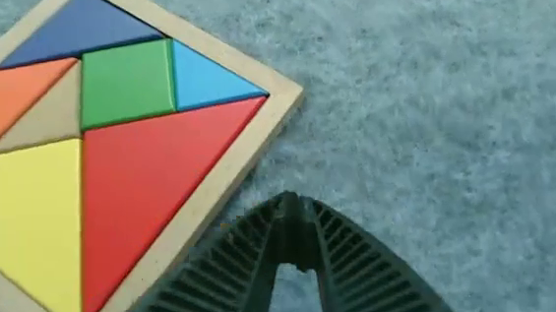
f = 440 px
How far apart, point to point, are the green square at pixel (128,79) and the yellow triangle at pixel (40,177)? Measure in inches. -> 1.8 inches
How much is the width of the green square? Measure in inches. -> 1.3 inches
Depth reading at the red triangle at pixel (145,165)? Measure in inches. -> 6.1 inches
Range to the yellow triangle at pixel (40,177)? Measure in inches. -> 6.1 inches
